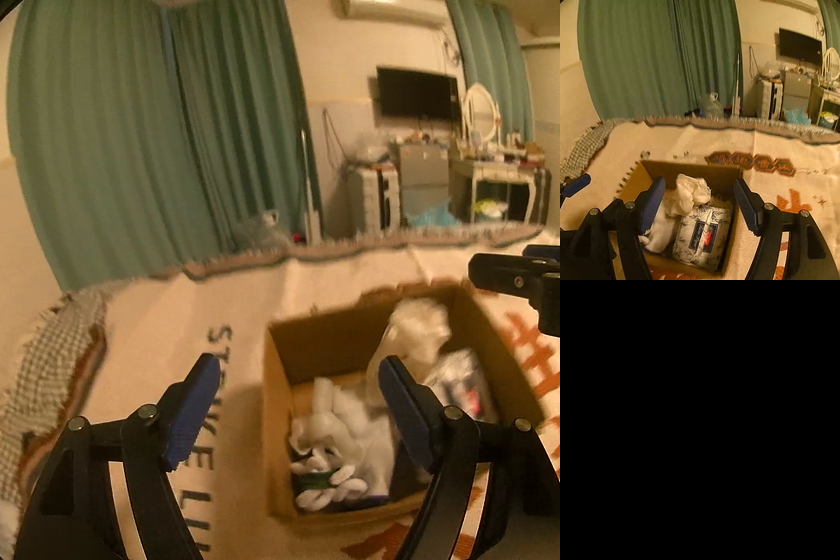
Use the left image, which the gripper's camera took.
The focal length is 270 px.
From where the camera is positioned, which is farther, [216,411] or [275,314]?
[275,314]

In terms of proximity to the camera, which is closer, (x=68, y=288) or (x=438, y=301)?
(x=438, y=301)

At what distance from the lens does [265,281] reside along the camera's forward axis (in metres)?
0.485

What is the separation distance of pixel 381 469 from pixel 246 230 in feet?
6.411

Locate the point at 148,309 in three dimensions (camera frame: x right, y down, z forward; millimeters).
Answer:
(-241, 51, 442)

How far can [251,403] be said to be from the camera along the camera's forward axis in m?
0.297

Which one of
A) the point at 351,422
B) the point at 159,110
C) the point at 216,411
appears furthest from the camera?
the point at 159,110

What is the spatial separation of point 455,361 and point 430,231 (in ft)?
1.390

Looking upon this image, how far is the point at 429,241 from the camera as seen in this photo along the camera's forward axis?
500 millimetres

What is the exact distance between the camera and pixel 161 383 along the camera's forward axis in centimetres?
32.4

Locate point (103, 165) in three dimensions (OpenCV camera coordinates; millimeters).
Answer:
(-766, -496, 882)

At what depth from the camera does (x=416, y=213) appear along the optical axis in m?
1.604

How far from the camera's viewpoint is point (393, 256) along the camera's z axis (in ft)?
1.554

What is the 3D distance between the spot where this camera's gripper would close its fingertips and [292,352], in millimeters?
152

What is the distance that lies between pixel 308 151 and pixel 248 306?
70.87 inches

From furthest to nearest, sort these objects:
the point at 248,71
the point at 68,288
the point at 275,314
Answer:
the point at 248,71 > the point at 68,288 > the point at 275,314

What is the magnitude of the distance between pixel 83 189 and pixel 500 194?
2.923 metres

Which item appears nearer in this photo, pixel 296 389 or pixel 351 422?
pixel 351 422

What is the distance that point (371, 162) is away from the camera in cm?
155.0

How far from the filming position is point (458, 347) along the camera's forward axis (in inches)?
9.71

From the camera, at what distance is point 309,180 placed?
1978mm

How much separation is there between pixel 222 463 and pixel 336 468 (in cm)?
14.0

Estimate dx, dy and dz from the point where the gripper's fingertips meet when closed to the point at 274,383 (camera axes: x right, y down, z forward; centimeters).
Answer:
(-1.3, 5.5, 10.0)

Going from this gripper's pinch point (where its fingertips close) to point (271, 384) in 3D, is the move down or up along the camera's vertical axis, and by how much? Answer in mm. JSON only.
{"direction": "down", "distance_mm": 52}

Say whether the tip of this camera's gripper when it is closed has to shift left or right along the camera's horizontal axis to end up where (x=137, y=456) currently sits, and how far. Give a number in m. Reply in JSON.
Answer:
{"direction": "left", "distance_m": 0.048}

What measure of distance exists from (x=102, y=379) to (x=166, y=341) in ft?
0.409

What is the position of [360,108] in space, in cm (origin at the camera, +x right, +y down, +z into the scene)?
(58.5, -130.8, 164.5)
